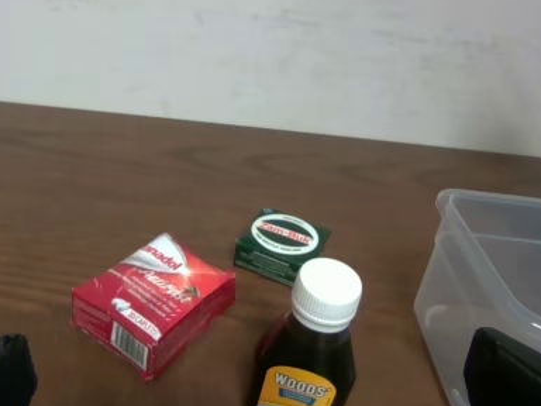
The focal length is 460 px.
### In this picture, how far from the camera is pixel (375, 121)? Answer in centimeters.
About 62.5 centimeters

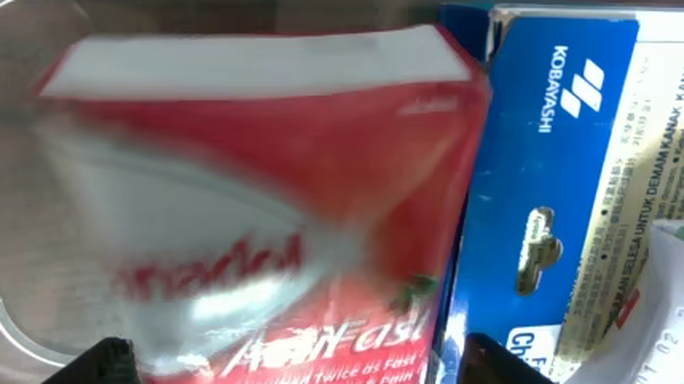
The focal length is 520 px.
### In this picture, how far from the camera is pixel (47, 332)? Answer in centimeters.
About 13.2 centimeters

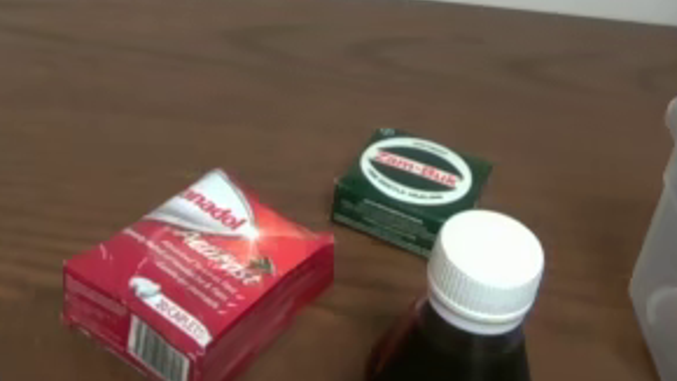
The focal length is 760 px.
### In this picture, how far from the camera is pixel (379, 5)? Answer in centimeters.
About 59.9 centimeters

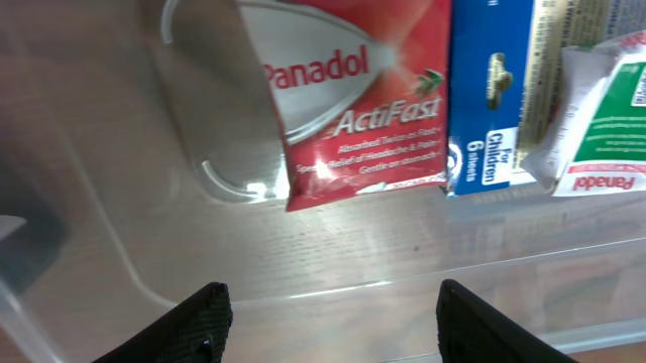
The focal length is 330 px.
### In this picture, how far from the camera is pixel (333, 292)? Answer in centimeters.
About 20.5 centimeters

